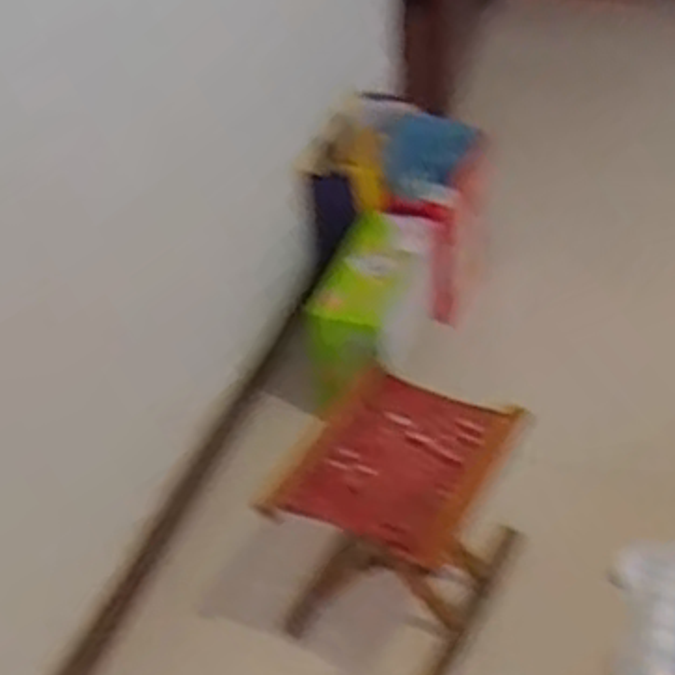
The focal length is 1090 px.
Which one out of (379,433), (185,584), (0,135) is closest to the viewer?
(0,135)

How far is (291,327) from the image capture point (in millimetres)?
2095

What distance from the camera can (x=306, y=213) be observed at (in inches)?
84.82

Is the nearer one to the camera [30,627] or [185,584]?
[30,627]

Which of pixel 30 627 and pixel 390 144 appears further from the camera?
pixel 390 144

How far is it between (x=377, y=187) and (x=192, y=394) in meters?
0.746

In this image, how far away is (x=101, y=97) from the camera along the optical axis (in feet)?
3.787

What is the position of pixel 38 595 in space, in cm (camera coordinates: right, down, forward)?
(-40.4, 34.9, 145.9)

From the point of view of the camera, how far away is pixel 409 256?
200.3 centimetres

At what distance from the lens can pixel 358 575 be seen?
65.87 inches

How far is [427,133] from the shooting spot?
2.169 m

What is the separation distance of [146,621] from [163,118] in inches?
32.81

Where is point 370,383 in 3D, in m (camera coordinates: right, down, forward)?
(0.048, 0.067, 1.598)

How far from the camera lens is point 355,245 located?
2019 mm

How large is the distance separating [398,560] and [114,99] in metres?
0.667

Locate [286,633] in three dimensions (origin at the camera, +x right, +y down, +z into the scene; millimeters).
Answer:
(-80, 459, 1670)

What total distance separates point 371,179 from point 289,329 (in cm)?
34.2

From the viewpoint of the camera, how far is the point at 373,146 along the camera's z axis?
7.092 feet

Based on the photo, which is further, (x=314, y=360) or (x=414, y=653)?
(x=314, y=360)

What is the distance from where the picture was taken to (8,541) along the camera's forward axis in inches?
56.03

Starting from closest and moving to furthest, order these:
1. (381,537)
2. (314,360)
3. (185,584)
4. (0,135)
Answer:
(0,135)
(381,537)
(185,584)
(314,360)

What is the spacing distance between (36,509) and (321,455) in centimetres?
41.5

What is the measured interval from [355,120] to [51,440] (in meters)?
0.999
